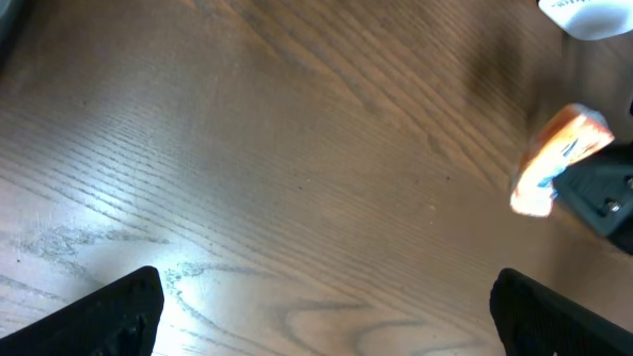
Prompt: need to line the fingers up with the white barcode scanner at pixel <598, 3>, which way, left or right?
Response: It's right for the white barcode scanner at pixel <598, 3>.

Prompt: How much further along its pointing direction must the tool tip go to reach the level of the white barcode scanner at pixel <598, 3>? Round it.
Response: Something like 28 cm.

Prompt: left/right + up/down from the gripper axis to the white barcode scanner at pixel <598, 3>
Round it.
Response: The alignment correction needed for the white barcode scanner at pixel <598, 3> in the end effector's frame is 25 cm right and 7 cm up.

